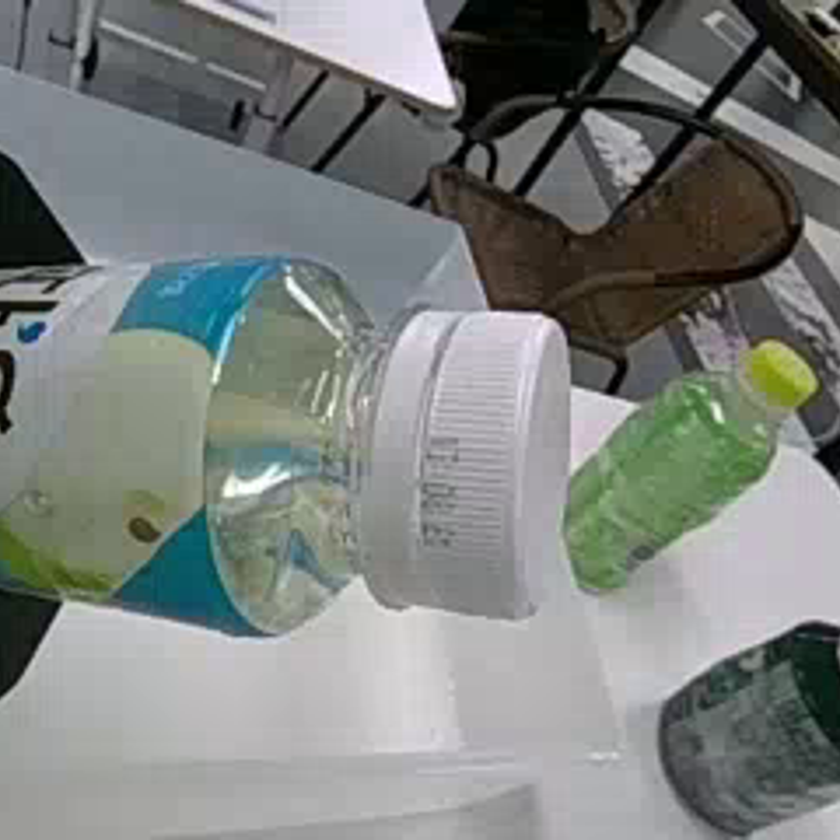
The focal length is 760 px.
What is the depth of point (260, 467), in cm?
9.5
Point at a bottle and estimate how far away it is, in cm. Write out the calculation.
Position in the image: (687, 453)
Edge pixels: (642, 406), (720, 509)
Apparent span = √((720 − 642)² + (509 − 406)²) = 129 px
True span ≈ 5.8 cm
Depth = focal length × true span ÷ apparent span = 760 × 5.8 ÷ 129 = 34.2 cm
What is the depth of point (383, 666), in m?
0.314
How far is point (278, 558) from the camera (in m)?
0.100
